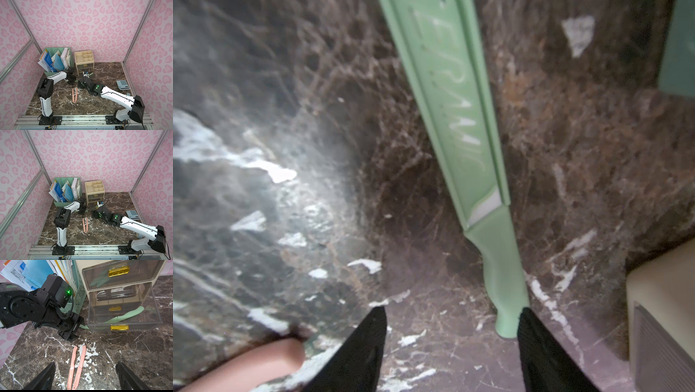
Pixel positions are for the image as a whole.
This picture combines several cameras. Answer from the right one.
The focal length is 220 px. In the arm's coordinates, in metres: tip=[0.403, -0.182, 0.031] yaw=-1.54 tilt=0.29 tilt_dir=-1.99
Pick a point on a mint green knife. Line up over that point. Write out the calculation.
Mint green knife: pixel (461, 135)
Spot straight below the gripper: (444, 290)
Gap right in the image ≈ 0.007 m
Gap up in the image ≈ 0.072 m
Image right, in the arm's axes = (cos(yaw), sin(yaw)) = (cos(-1.54), sin(-1.54)) = (0.031, -1.000)
Image up, in the arm's axes = (-sin(yaw), cos(yaw)) = (1.000, 0.031)
Move = gap right × image right + gap up × image up = 0.007 × (0.031, -1.000) + 0.072 × (1.000, 0.031) = (0.072, -0.005) m
Goal = tip + move = (0.403, -0.182) + (0.072, -0.005) = (0.475, -0.187) m
Distance to move = √(0.072² + (-0.005)²) = 0.072 m
Lined up already (within 0.02 m)? 0.072 ≥ 0.02, so no
